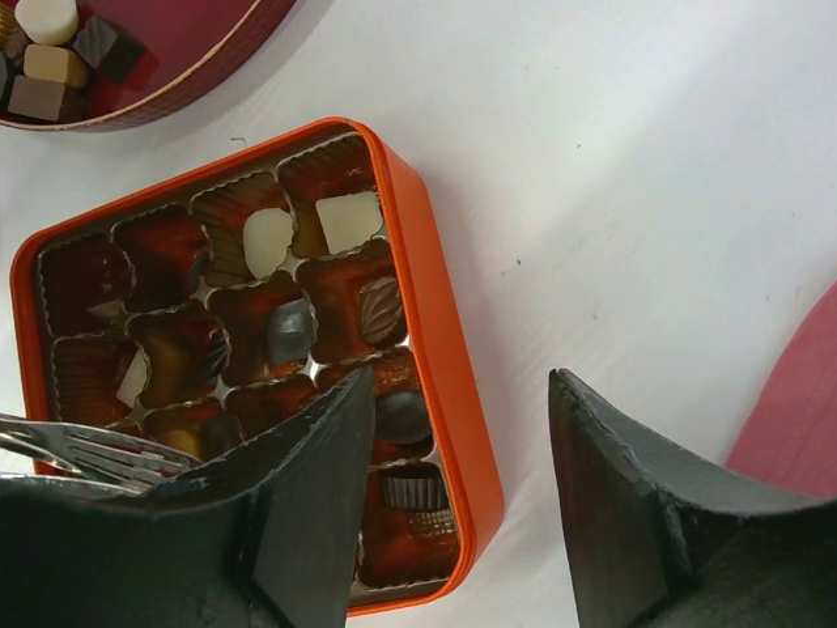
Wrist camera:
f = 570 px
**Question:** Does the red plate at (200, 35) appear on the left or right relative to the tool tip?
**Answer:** left

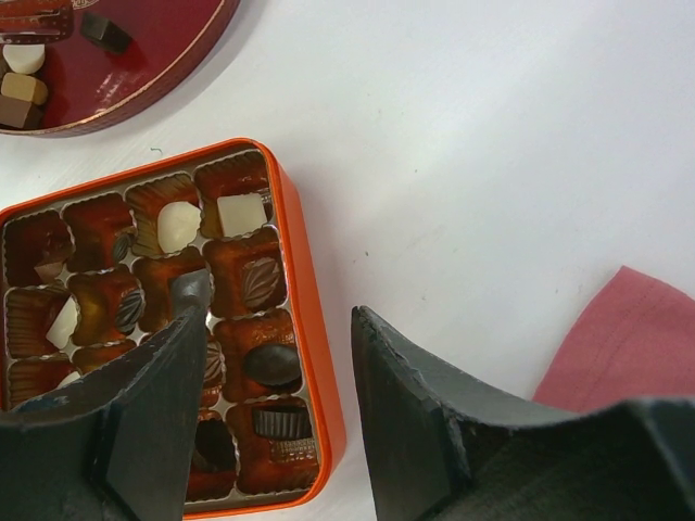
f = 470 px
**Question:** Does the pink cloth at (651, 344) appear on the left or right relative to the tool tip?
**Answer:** right

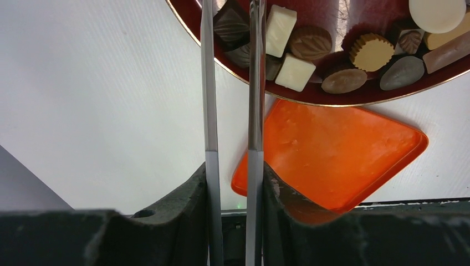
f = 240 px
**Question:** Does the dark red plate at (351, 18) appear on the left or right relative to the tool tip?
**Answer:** right

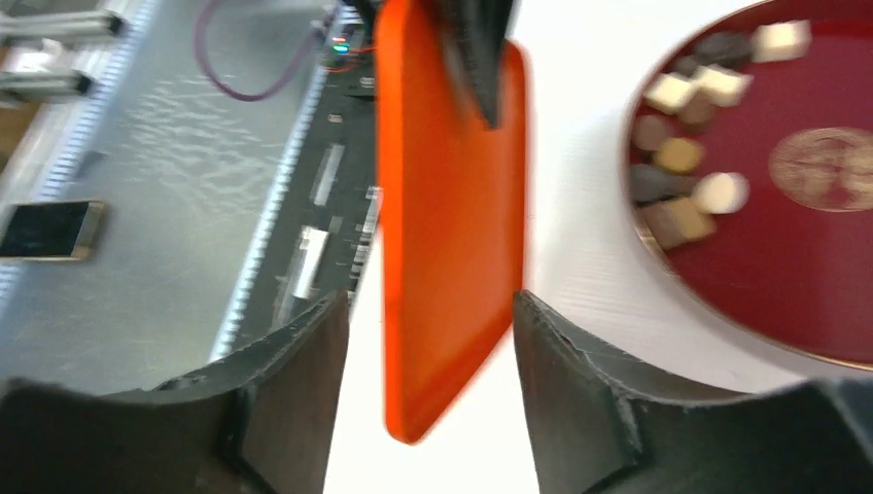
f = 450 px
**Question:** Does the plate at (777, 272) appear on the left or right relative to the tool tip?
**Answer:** right

